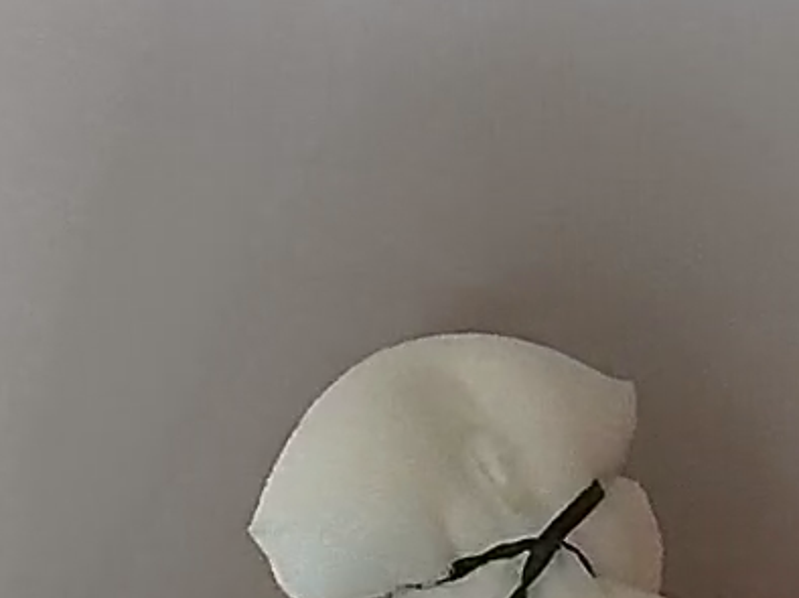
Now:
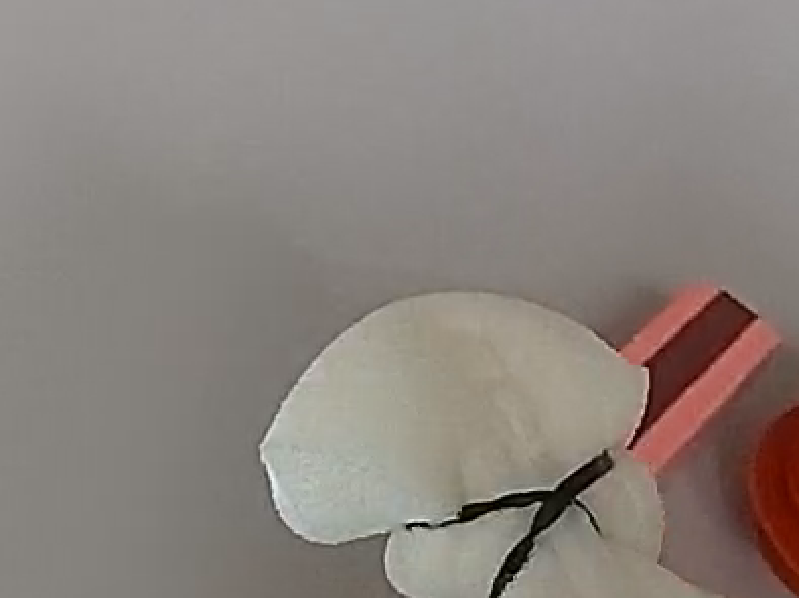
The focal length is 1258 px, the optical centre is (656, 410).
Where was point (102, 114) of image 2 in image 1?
[381, 69]
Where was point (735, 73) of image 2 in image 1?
out of view
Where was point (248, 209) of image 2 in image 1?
[589, 210]
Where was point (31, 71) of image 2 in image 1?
[281, 8]
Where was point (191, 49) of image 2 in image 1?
out of view
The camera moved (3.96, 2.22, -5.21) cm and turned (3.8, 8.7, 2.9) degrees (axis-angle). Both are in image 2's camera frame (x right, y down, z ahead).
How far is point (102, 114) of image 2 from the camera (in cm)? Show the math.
In image 1: (381, 69)
Lens distortion: too large to triangulate
Depth ≈ 22.8 cm
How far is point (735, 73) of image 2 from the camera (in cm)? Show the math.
In image 1: out of view, so can't triangulate
Depth ≈ 30.5 cm
